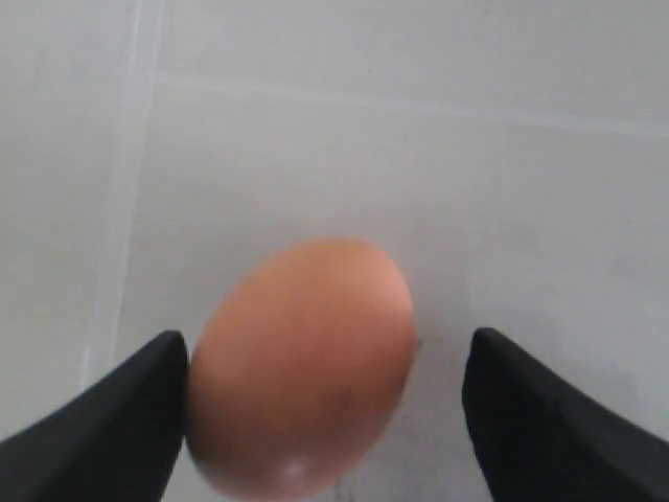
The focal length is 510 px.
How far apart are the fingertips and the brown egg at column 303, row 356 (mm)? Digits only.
22

